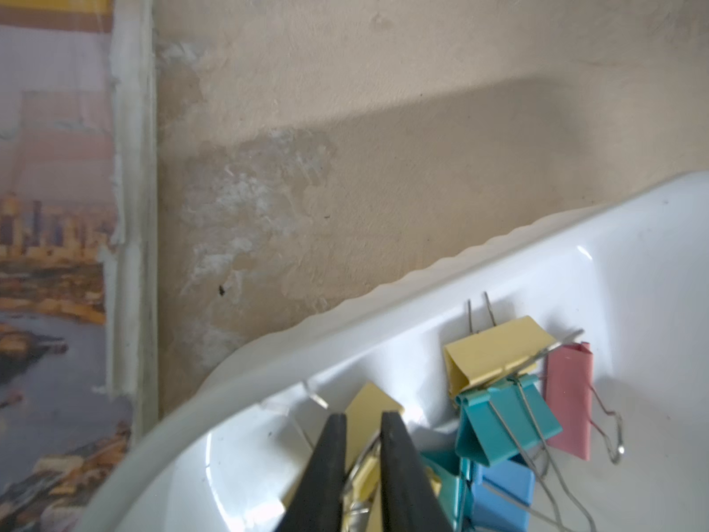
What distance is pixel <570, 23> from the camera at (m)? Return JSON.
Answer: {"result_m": 0.16}
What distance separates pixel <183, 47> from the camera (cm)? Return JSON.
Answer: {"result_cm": 10}
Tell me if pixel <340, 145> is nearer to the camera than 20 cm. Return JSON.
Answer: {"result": true}
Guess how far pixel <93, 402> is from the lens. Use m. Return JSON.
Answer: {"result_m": 0.09}
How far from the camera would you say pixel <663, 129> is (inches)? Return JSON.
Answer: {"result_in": 7}
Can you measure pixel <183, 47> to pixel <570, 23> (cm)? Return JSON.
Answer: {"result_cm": 19}
